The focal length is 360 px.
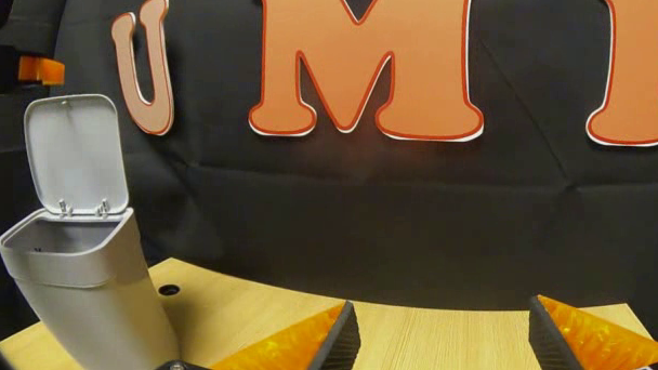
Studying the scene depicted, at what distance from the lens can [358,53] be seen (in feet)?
1.46

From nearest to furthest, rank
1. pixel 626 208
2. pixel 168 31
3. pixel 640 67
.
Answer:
pixel 640 67, pixel 626 208, pixel 168 31

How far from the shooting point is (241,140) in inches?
22.84

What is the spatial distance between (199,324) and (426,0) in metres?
0.72

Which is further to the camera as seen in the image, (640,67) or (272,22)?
(272,22)

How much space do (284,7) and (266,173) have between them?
306 mm

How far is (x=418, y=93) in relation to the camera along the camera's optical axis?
1.426ft

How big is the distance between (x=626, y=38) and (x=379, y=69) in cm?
35.9

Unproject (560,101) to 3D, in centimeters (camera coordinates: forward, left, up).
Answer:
(37.0, -30.1, 12.5)

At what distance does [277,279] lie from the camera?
0.71 metres

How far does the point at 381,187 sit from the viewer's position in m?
0.52

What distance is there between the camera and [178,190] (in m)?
0.70

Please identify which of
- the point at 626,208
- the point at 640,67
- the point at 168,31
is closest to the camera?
the point at 640,67

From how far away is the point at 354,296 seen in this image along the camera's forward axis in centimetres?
65.7

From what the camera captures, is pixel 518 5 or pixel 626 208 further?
pixel 626 208

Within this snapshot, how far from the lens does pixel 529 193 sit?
43.6 centimetres

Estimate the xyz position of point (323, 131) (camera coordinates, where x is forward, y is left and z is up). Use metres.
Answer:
(0.514, 0.010, 0.089)

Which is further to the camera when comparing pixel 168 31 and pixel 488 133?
pixel 168 31

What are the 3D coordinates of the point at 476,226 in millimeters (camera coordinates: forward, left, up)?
(490, -221, -76)

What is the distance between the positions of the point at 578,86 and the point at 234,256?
0.73m

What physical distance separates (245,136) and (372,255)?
31.4 cm

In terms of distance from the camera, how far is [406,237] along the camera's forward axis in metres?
0.54

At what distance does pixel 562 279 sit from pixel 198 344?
65.1 cm
